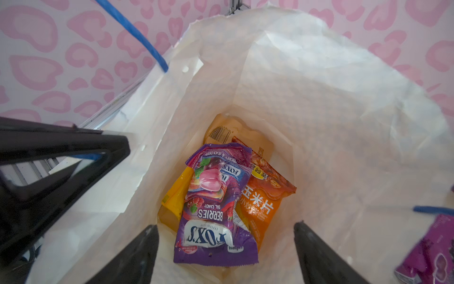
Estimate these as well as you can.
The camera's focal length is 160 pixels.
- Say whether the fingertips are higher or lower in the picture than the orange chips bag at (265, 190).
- In the picture, the fingertips appear lower than the orange chips bag at (265, 190).
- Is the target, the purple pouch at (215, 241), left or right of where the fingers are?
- That's left.
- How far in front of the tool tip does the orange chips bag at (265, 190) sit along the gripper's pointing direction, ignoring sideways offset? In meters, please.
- Still 0.123 m.
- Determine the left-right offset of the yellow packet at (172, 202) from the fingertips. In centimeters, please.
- From here, 8.6 cm to the left.
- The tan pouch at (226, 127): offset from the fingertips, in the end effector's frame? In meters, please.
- In the tool frame, the offset from the fingertips to the tan pouch at (226, 127) is 0.005 m to the right, 0.037 m down and 0.251 m forward.
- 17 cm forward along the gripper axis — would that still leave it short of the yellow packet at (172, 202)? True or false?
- False.
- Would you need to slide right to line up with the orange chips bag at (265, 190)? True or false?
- True.
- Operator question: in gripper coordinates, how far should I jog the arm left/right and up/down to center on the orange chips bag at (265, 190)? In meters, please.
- Go 0.063 m to the right and 0.083 m down.
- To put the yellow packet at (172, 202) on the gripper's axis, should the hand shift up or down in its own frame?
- To aim directly at the yellow packet at (172, 202), the end effector must shift, in its own frame, down.
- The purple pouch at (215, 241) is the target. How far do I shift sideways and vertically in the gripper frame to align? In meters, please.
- Aligning the claw with the purple pouch at (215, 241) in the gripper's frame takes 0.012 m to the left and 0.113 m down.
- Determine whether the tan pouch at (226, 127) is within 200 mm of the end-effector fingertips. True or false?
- False.
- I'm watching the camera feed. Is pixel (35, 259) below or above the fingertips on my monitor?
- In the picture, pixel (35, 259) is below the fingertips.
